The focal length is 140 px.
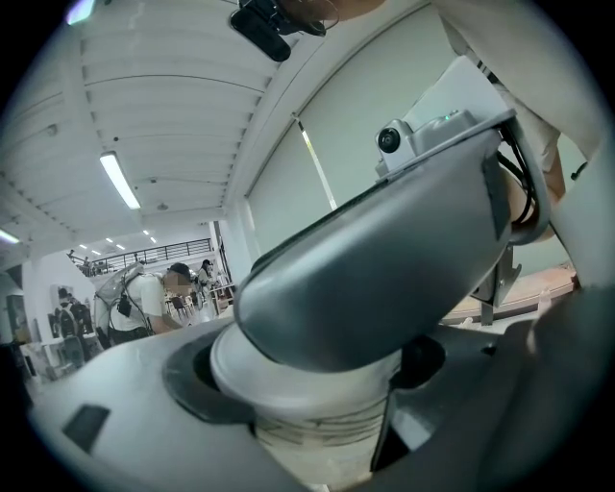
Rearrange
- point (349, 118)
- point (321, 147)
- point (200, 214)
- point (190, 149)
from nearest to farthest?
point (349, 118) → point (321, 147) → point (190, 149) → point (200, 214)

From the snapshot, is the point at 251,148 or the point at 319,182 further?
the point at 251,148

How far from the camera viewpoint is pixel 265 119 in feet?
4.36

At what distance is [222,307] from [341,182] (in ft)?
12.04

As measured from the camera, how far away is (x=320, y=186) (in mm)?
1287

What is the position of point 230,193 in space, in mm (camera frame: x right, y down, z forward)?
(-1577, -1004, 2595)

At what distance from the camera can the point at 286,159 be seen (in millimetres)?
1581

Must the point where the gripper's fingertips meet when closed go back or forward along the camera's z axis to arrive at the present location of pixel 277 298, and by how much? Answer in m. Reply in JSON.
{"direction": "back", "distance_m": 0.028}

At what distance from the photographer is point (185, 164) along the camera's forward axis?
63.78 inches

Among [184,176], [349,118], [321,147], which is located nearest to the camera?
[349,118]

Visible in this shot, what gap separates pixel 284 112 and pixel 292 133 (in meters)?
0.25

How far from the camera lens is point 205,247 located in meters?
6.03

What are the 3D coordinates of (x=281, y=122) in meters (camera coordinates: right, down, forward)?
(-0.329, -1.415, 1.380)

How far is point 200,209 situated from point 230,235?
0.96m

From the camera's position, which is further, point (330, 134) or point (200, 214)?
point (200, 214)

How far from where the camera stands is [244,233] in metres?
2.55

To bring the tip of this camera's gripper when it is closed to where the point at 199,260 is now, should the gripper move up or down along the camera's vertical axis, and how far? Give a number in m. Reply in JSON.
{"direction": "down", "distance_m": 0.745}

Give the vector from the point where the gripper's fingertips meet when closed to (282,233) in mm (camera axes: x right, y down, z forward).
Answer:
(-372, -186, 1795)

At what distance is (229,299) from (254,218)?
2.08 metres

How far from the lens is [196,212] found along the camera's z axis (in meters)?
2.85

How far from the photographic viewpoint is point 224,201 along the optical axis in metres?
2.98

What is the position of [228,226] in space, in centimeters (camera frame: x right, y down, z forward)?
(-201.7, -43.9, 331.9)

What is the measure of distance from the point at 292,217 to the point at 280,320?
164.1 centimetres

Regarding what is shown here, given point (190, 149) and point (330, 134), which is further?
point (190, 149)

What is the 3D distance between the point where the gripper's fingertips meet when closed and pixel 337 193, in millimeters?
1182

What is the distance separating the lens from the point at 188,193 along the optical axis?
2.27 meters

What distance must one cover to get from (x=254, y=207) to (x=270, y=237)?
30.13 inches
